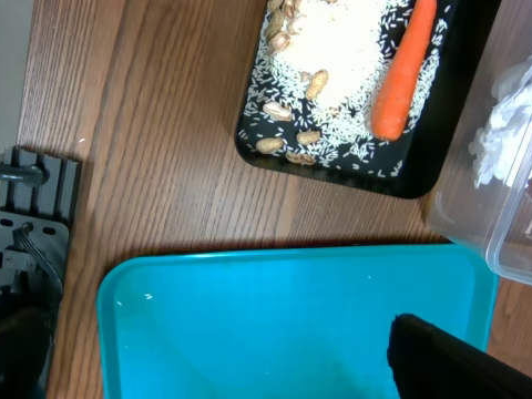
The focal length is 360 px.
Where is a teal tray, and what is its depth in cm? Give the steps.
Pixel: (252, 325)
Edge pixels: (100, 331), (489, 318)
Size in pixels = √((489 − 100)² + (331 − 318)²) = 389 px
Real size ≈ 41.5 cm
Distance from the camera = focal length × real size ÷ size in pixels = 360 × 41.5 ÷ 389 = 38.4 cm
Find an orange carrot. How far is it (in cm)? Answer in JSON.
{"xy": [391, 106], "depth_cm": 31.0}
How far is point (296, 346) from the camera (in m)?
0.388
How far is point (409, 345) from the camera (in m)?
0.087
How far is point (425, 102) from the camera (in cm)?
33.8
